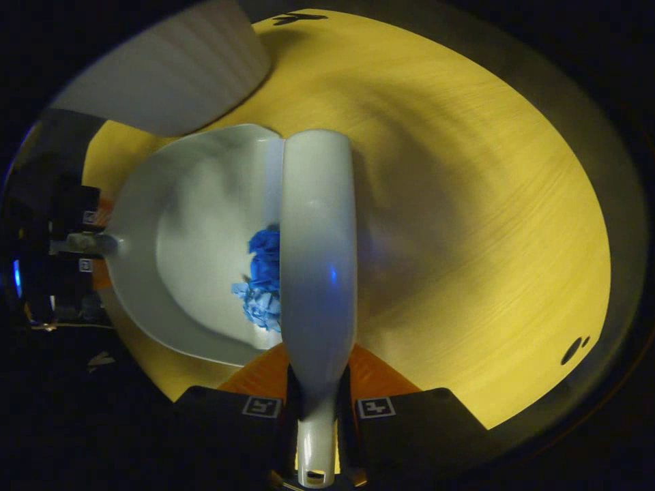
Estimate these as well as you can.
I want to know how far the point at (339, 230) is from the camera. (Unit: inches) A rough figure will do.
Looks like 4 inches.
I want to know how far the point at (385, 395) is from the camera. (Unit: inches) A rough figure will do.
Looks like 3 inches.
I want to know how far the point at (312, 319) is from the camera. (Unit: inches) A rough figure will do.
Looks like 4 inches.
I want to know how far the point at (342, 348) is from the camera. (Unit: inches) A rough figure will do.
Looks like 4 inches.
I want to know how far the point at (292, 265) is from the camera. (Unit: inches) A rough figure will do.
Looks like 4 inches.
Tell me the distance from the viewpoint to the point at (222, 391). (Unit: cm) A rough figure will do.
The point at (222, 391) sits about 6 centimetres away.
